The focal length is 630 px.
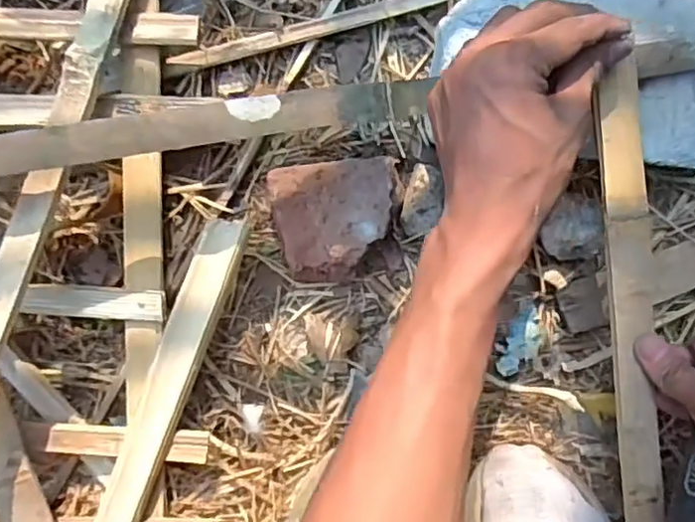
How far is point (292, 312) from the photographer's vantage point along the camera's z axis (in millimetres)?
445

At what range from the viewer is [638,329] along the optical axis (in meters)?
0.370

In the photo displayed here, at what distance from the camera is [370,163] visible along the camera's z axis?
0.404m

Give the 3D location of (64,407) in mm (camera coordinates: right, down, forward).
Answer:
(-185, 96, 450)

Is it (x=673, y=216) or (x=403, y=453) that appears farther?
(x=673, y=216)

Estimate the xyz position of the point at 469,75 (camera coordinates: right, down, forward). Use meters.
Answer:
(0.058, -0.088, 0.292)

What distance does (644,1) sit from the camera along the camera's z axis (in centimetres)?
35.6

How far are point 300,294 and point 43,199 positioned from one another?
0.533 feet

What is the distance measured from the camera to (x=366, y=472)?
0.271m

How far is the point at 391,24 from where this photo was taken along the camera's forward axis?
1.394 feet

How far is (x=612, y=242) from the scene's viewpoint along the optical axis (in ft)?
1.176

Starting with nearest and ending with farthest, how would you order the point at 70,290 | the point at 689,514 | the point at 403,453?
the point at 403,453, the point at 689,514, the point at 70,290

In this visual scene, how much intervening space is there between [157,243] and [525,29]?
0.264 metres

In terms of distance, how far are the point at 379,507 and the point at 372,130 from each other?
24.9 cm

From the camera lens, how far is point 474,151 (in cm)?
29.5

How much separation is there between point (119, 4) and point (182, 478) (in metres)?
0.305

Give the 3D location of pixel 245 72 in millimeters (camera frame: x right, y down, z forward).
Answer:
(-67, -127, 434)

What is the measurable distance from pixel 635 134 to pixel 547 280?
0.119 meters

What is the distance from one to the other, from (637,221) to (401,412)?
190 millimetres

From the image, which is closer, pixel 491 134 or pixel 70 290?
pixel 491 134

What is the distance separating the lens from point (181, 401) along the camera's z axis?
1.349 ft

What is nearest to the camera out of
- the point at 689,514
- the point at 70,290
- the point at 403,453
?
the point at 403,453
